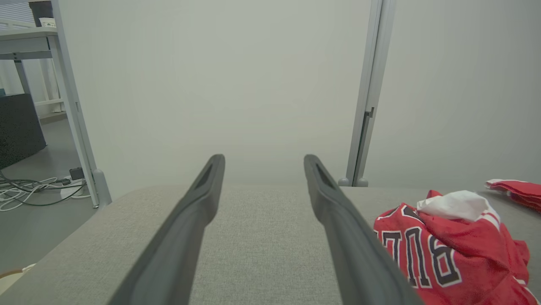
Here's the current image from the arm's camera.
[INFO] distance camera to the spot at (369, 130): 69.6 cm
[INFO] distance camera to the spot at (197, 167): 77.3 cm
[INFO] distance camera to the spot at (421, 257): 20.8 cm
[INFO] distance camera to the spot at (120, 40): 63.1 cm
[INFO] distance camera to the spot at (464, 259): 17.0 cm
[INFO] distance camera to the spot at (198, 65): 64.9 cm
